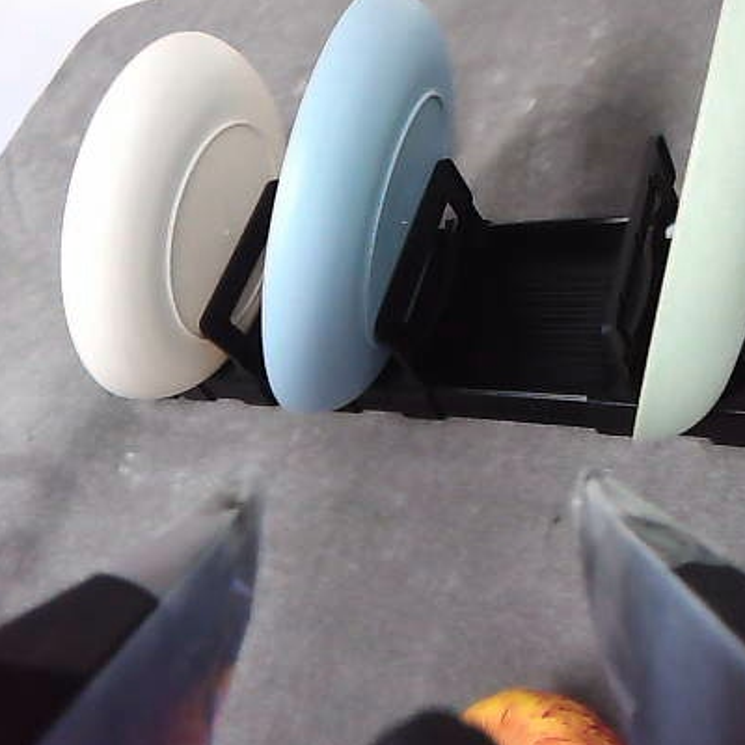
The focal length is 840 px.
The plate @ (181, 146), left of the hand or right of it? Left
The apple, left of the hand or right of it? Right
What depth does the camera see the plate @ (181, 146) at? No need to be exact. 42cm
